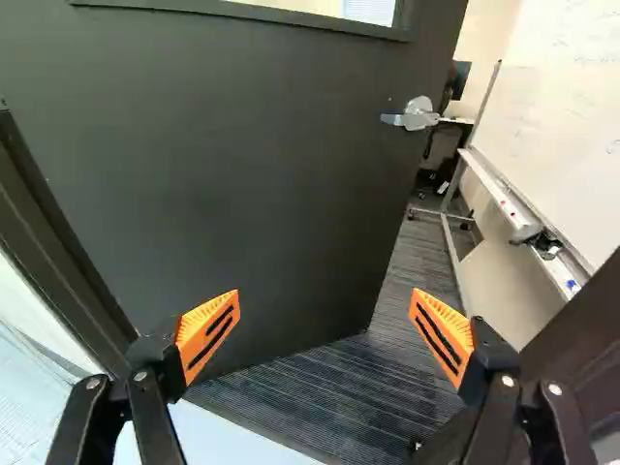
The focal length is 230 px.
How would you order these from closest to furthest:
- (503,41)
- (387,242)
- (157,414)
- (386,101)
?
(157,414) < (386,101) < (387,242) < (503,41)

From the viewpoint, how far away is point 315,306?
3.042ft

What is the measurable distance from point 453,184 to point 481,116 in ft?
1.722

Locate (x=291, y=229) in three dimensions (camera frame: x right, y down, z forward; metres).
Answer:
(-0.079, -0.041, 0.675)

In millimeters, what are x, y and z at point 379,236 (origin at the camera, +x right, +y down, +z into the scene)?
(217, -22, 823)

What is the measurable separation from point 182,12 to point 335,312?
97.7 centimetres

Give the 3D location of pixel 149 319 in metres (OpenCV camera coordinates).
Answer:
(-0.508, 0.229, 0.691)

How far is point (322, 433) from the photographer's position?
852 millimetres

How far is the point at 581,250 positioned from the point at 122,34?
112.5 centimetres

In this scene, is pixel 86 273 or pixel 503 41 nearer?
pixel 86 273

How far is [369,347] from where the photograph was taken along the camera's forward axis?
113.5 cm

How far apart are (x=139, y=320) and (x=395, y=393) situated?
995 millimetres

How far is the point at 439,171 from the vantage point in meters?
2.749

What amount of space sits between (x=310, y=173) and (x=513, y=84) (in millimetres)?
1395

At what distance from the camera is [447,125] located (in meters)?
2.497

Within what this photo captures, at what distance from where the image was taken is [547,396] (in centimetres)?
9.4

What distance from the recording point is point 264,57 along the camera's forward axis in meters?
0.435

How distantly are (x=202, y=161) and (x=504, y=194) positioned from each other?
3.978ft

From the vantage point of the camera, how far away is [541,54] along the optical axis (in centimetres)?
97.4

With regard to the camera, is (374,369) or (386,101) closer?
(386,101)

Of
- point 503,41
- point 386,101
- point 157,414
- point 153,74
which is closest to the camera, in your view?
point 157,414

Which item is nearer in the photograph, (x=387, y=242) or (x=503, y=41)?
(x=387, y=242)

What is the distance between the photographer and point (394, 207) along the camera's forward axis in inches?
30.21
